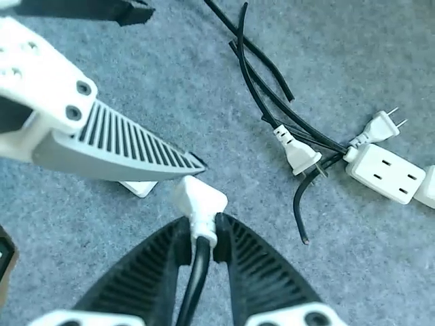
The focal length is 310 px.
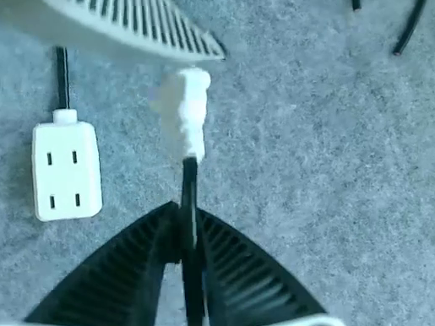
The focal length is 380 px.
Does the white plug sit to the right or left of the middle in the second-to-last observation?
Right
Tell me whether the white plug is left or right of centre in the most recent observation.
Left
